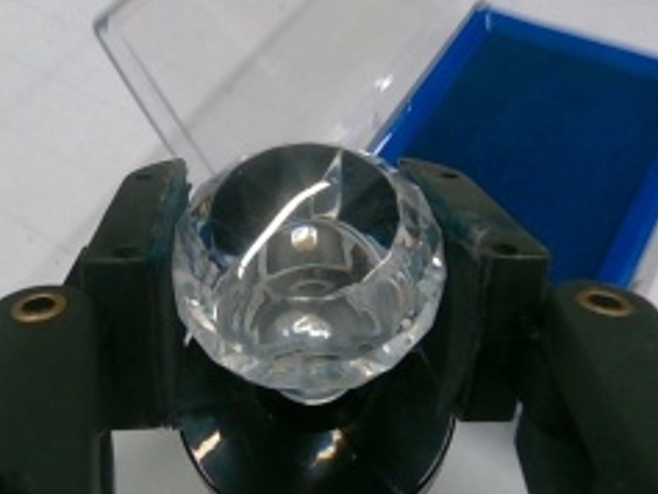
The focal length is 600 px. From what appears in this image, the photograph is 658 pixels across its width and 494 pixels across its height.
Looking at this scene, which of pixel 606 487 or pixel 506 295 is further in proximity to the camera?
pixel 506 295

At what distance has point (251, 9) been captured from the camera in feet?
0.87

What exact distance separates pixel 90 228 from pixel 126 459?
0.272ft

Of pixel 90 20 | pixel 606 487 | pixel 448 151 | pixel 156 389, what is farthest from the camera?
pixel 90 20

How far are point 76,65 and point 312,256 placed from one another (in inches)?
8.25

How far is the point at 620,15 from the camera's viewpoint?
249 mm

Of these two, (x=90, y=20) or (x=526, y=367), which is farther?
(x=90, y=20)

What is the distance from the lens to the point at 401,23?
253 millimetres

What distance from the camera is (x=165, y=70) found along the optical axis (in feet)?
0.81

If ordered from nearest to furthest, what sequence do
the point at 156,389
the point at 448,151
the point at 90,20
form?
1. the point at 156,389
2. the point at 448,151
3. the point at 90,20

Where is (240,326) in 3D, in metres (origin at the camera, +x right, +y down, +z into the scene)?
(-0.013, 0.011, 0.086)

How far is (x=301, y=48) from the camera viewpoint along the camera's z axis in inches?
9.79

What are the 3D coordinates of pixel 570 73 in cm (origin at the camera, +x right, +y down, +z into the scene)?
(8.1, -5.9, 21.3)

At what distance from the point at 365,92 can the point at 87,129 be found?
0.360 feet

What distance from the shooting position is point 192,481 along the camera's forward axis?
15.8 centimetres

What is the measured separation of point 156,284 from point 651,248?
16.4 centimetres

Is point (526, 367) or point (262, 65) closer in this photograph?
point (526, 367)

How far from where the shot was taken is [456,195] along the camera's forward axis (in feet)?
0.33

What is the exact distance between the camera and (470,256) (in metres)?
0.09

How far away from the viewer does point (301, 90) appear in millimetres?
236

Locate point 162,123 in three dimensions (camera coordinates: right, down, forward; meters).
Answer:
(-0.065, -0.048, 0.230)

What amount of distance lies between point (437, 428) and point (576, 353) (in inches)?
1.57
